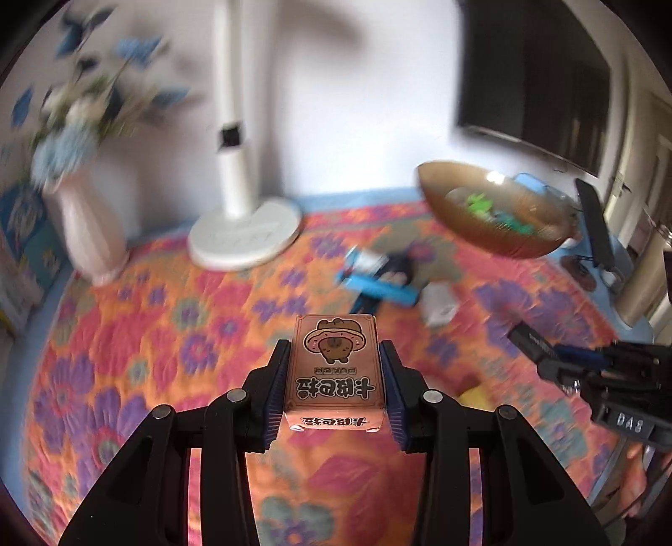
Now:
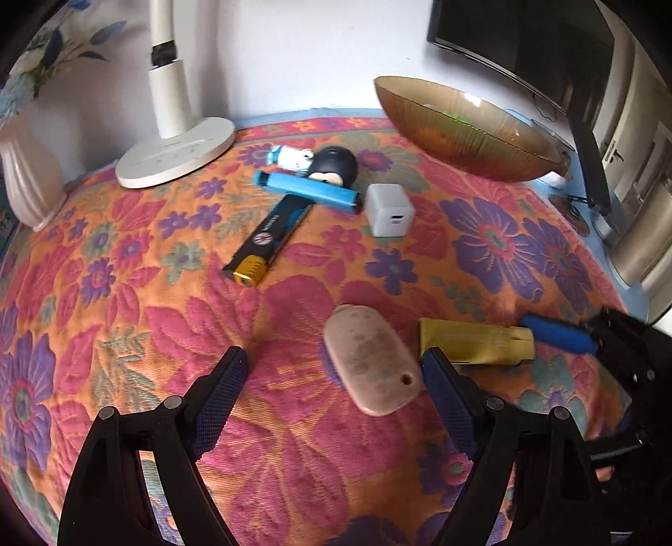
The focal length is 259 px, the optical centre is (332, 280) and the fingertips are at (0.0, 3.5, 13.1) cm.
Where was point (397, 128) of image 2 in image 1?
[434, 214]
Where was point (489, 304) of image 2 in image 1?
[510, 367]
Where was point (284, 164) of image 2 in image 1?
[361, 266]
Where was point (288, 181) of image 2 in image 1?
[365, 282]
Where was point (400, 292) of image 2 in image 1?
[448, 366]
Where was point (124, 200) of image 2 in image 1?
[206, 276]
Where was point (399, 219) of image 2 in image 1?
[447, 312]
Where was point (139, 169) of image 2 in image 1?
[215, 247]
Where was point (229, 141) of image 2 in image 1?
[297, 229]
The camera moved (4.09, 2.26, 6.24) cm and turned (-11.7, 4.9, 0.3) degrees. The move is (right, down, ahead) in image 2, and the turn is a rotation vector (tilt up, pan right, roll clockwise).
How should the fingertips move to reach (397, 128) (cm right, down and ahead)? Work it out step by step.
Same point in image 1: (434, 214)
Lens distortion: too large to triangulate
Depth ≈ 26.2 cm
Right of the camera ≈ 7.7 cm
Down from the camera ≈ -18.0 cm
From the fingertips = (right, down, depth) - fingertips = (7.7, -18.0, 26.2) - (0.0, 3.5, 13.1) = (7.7, -21.5, 13.1) cm
Between the fingers? no
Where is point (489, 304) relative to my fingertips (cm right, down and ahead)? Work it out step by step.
Same point in image 1: (510, 367)
Lens distortion: too large to triangulate
Depth ≈ 14.5 cm
Right of the camera ≈ 10.1 cm
Down from the camera ≈ 1.5 cm
From the fingertips = (right, down, depth) - fingertips = (10.1, 1.5, 14.5) - (0.0, 3.5, 13.1) = (10.1, -2.0, 1.4) cm
Between the fingers? no
